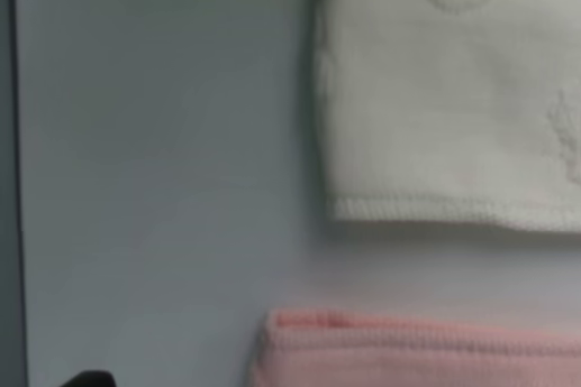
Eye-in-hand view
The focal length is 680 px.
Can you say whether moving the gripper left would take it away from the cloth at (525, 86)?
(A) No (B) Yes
B

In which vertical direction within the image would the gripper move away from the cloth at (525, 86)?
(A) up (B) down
B

